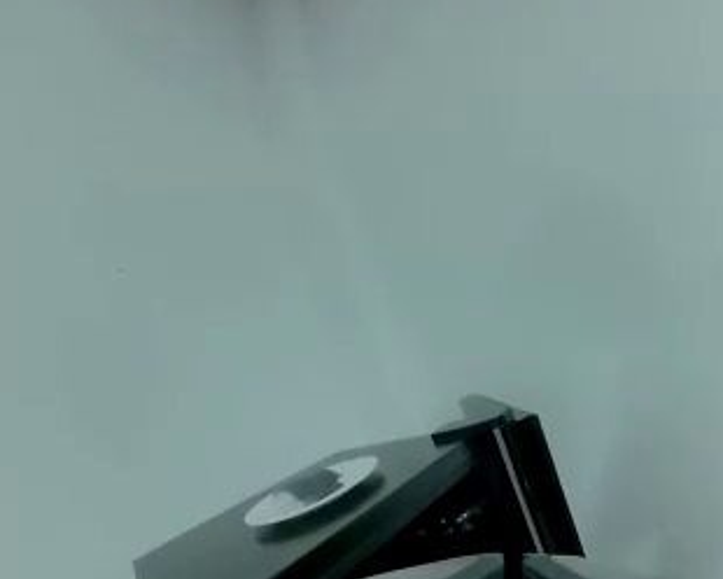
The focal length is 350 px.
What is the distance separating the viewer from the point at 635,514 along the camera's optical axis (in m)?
0.479

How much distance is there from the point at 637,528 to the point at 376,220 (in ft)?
3.087

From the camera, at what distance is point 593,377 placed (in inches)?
22.46

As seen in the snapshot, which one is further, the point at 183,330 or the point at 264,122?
the point at 264,122

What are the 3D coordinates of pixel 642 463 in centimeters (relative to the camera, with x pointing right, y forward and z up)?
(54.7, 48.9, -33.6)

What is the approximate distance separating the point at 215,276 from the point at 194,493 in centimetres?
37.3

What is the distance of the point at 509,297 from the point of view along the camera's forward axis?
686 millimetres

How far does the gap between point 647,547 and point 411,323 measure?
76.6cm

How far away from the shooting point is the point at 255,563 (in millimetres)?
224

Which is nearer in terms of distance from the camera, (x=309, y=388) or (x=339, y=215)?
(x=309, y=388)

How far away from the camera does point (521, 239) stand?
68.1 cm

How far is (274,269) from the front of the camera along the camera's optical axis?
815 mm

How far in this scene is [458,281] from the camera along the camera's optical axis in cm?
75.2

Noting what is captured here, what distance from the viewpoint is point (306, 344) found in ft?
2.597

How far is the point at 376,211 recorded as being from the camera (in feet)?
2.878

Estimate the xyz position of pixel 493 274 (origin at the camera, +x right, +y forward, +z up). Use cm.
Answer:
(26.5, 70.9, 4.0)

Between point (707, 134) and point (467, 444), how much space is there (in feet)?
2.486

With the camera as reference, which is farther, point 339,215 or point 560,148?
point 339,215

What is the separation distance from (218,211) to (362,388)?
485 mm

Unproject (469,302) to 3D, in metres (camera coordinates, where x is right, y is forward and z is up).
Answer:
(0.224, 0.735, -0.022)

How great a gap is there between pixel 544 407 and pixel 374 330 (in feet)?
1.425
